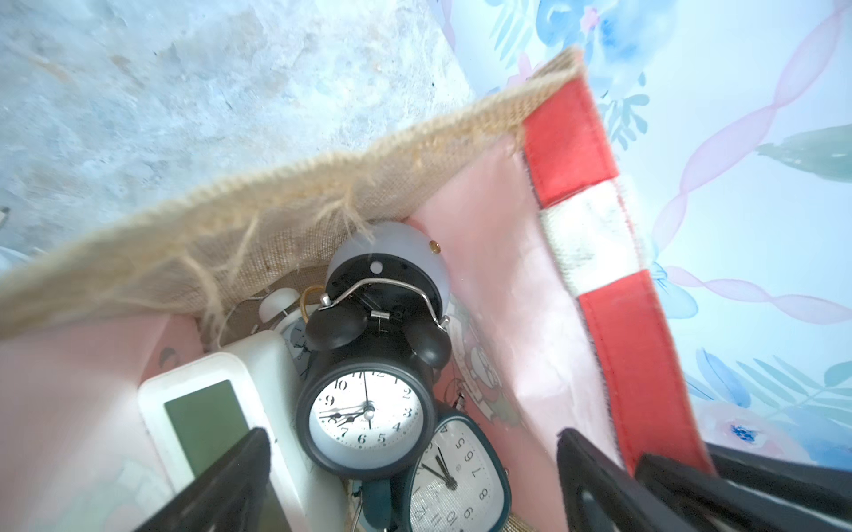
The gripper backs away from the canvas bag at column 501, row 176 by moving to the left.
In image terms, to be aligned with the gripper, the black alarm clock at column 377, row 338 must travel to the right.
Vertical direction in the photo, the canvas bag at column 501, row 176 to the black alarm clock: down.
